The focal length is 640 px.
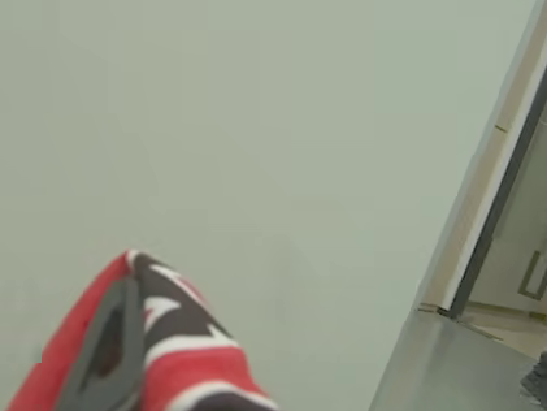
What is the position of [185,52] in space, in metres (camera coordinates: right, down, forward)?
(-0.096, -0.165, 0.696)

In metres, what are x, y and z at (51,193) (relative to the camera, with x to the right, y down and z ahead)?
(-0.226, -0.013, 0.626)

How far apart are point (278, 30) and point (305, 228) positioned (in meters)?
0.270

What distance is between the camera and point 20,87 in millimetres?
578

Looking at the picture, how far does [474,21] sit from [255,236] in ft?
1.541

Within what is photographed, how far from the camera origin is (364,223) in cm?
98.5

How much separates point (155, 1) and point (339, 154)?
0.355m

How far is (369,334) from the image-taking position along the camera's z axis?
1078mm

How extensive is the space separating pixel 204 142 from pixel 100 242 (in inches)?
6.68

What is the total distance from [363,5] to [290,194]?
252 mm

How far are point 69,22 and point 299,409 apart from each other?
2.248 ft

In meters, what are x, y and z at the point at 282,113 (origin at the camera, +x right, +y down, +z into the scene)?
(0.008, -0.112, 0.817)

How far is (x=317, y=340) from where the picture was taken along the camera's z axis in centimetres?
99.3

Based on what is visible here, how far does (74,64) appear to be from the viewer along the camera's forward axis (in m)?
0.611

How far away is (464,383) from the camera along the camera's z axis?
3.222 metres

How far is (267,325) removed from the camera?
90.6cm

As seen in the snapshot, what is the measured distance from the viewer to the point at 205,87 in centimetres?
72.5

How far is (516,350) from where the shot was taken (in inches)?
166.07
